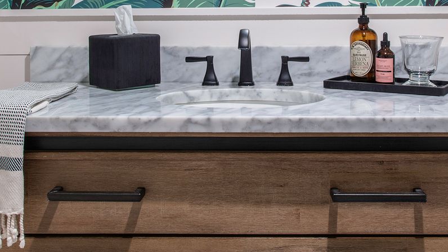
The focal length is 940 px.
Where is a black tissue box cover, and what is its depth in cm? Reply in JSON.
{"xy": [124, 61], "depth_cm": 202.4}
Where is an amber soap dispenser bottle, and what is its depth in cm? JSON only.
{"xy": [363, 49], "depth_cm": 208.3}
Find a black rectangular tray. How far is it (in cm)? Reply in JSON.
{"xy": [389, 87], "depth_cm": 198.9}
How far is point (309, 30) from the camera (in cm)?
221.9
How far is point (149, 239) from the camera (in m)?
1.675
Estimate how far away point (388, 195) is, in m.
1.645
